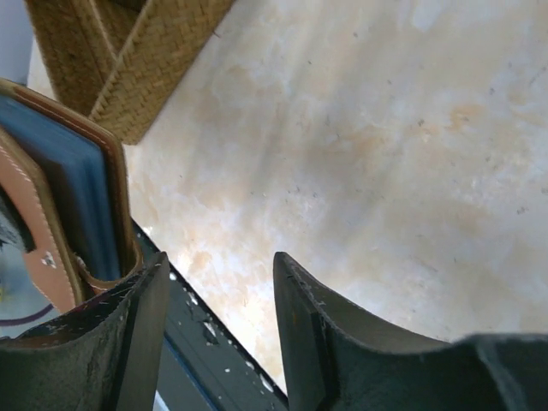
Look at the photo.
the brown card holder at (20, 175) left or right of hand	Left.
